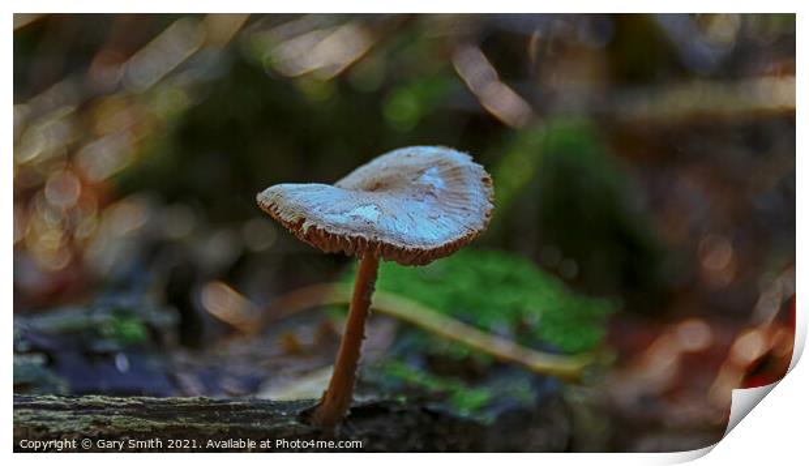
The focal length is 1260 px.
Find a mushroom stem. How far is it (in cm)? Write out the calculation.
Pixel: (349, 347)
Edges: (328, 427), (372, 253)
Span in pixels = sqrt((372 - 328)^2 + (427 - 253)^2) = 179 px
Physical span ≈ 3.3 cm
Distance = focal length * physical span / span in pixels = 1260 * 3.3 / 179 = 23.2 cm
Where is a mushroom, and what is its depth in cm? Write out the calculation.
Pixel: (385, 230)
Edges: (312, 420), (440, 149)
Span in pixels = sqrt((440 - 312)^2 + (420 - 149)^2) = 300 px
Physical span ≈ 5.0 cm
Distance = focal length * physical span / span in pixels = 1260 * 5.0 / 300 = 21.0 cm
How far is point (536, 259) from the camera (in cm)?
26.4
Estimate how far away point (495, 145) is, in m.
0.26
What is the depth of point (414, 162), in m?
0.22
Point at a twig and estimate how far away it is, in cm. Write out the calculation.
Pixel: (431, 325)
Edges: (277, 299), (587, 364)
Span in pixels = sqrt((587 - 277)^2 + (364 - 299)^2) = 317 px
Physical span ≈ 6.7 cm
Distance = focal length * physical span / span in pixels = 1260 * 6.7 / 317 = 26.6 cm
